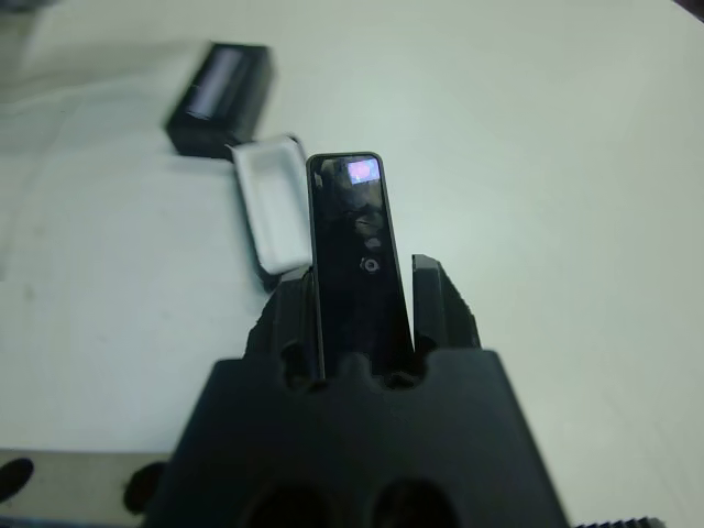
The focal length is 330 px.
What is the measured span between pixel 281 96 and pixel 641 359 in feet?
1.094

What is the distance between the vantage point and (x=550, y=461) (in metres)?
0.165

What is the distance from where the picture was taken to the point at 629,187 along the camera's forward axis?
25.1 cm

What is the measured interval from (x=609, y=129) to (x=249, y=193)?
306 millimetres

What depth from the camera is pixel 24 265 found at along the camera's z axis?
0.207m

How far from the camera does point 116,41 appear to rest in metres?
0.329

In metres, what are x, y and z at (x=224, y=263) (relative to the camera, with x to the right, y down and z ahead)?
(-0.090, -0.012, 0.211)

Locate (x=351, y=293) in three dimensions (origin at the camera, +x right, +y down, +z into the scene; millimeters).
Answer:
(-4, 3, 100)

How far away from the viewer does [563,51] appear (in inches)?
13.18

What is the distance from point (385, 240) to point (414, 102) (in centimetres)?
23.9

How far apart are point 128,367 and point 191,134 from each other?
16.4 cm

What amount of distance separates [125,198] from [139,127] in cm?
7.8

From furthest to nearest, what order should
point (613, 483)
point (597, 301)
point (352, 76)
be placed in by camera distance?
1. point (352, 76)
2. point (597, 301)
3. point (613, 483)

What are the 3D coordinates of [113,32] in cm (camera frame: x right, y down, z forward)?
(-26.7, -26.7, 33.7)

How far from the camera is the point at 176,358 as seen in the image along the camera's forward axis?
183 mm

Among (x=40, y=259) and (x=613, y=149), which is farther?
(x=613, y=149)

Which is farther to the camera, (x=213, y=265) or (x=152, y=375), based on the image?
(x=213, y=265)

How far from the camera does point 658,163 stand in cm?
26.4

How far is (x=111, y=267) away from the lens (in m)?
0.207

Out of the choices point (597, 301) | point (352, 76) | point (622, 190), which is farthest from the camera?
point (352, 76)

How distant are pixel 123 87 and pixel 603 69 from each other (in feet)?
1.515

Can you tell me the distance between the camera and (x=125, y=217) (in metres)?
0.226
